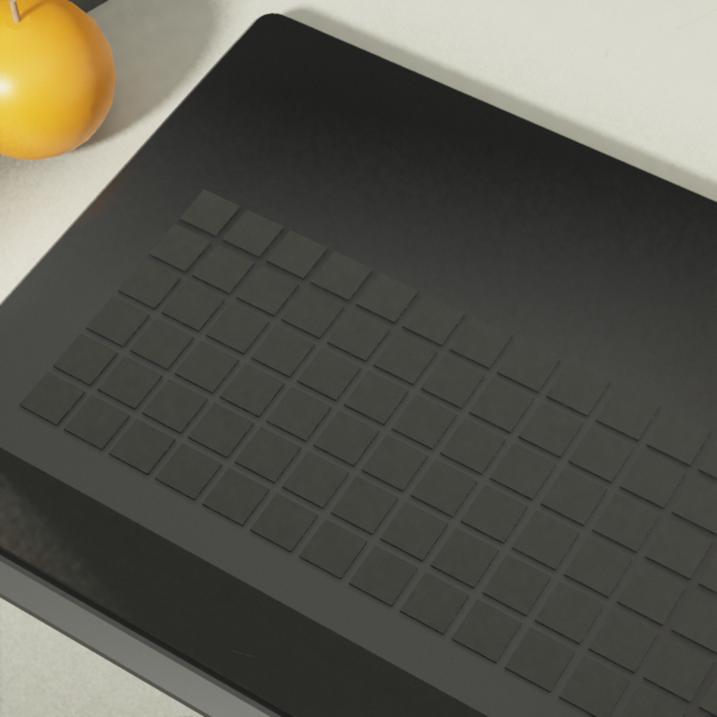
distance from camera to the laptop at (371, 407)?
651 mm.
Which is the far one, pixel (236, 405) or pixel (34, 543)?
Pixel (236, 405).
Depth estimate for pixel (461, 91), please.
736 mm.
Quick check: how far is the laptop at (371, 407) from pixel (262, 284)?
66 mm.
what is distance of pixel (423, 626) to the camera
604 mm.
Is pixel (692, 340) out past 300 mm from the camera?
Yes.
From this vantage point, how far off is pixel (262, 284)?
683 mm.
